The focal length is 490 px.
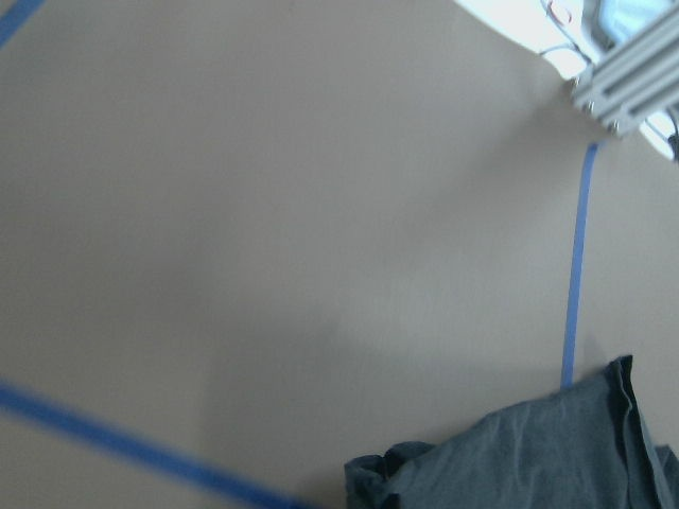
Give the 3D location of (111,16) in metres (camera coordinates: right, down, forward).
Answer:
(-0.134, -0.141, 0.288)

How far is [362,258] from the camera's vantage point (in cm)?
30.4

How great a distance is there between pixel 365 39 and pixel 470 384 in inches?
10.09

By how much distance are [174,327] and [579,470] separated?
0.265 meters

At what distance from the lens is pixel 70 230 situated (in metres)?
0.242

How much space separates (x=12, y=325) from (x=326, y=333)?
15.1cm

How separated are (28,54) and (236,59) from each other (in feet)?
0.376

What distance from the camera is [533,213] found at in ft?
1.233

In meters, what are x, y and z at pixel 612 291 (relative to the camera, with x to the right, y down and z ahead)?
(0.212, 0.026, 0.384)

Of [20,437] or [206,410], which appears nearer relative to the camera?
[20,437]

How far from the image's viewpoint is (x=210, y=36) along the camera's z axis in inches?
12.29

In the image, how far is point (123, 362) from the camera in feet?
0.761

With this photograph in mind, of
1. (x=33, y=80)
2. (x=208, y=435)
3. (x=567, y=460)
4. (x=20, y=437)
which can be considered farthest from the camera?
(x=567, y=460)

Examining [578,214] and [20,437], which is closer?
[20,437]

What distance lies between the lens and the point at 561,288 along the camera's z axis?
0.360m

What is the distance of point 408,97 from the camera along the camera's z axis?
14.45 inches

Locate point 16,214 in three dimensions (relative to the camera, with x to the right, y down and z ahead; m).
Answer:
(-0.154, -0.020, 0.234)

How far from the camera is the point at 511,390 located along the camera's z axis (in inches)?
12.32

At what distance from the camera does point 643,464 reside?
0.339 metres

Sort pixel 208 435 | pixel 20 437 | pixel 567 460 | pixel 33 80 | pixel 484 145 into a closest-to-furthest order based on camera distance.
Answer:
pixel 20 437 < pixel 208 435 < pixel 33 80 < pixel 567 460 < pixel 484 145

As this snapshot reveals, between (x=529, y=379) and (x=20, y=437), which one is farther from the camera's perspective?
(x=529, y=379)

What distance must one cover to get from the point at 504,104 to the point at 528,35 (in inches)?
12.26

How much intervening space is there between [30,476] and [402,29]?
14.70 inches
